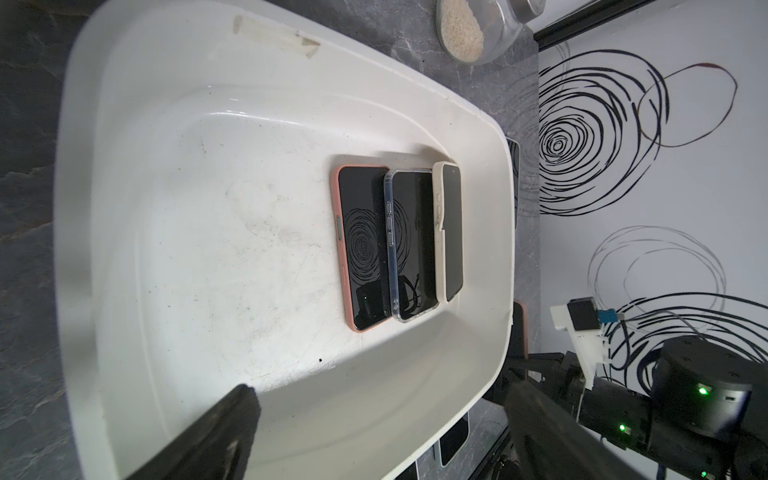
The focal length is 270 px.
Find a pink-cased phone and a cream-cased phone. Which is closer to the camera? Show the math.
Pink-cased phone: at (361, 250), depth ≈ 25.4 cm
Cream-cased phone: at (450, 233), depth ≈ 31.1 cm
Compare the depths: 25.4 < 31.1
Closer to the camera: pink-cased phone
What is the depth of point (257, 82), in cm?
17.0
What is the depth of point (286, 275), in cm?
21.9
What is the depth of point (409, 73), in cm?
19.3
